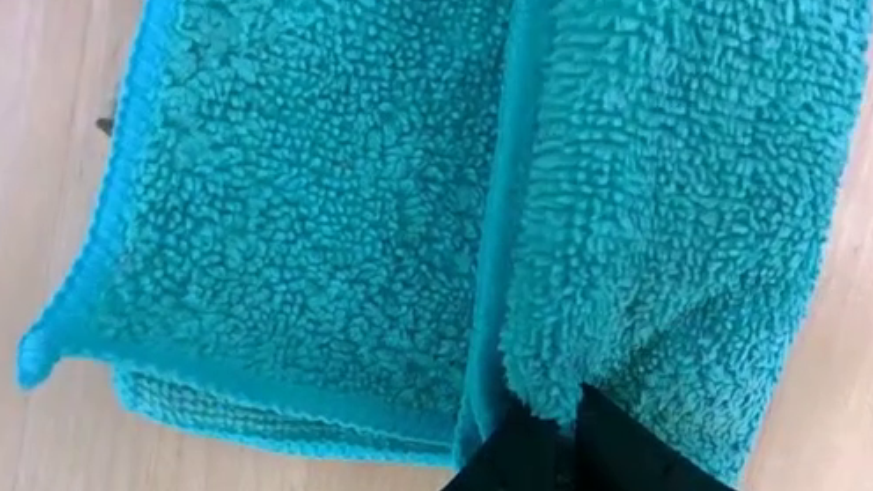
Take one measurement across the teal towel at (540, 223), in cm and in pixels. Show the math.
True size ≈ 12.2 cm
Endpoints: (99, 199), (822, 239)
Size in the image = √((822 − 99)² + (239 − 199)²) = 724 px
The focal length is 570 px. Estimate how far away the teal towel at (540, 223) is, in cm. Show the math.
Distance from the camera = focal length × true size ÷ size in the image = 570 × 12.2 ÷ 724 = 9.6 cm
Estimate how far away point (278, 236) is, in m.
0.095
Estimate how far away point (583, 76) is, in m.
0.092
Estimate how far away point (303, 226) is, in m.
0.096
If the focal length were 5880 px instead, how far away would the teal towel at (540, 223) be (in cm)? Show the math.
Distance from the camera = focal length × true size ÷ size in the image = 5880 × 12.2 ÷ 724 = 99.1 cm
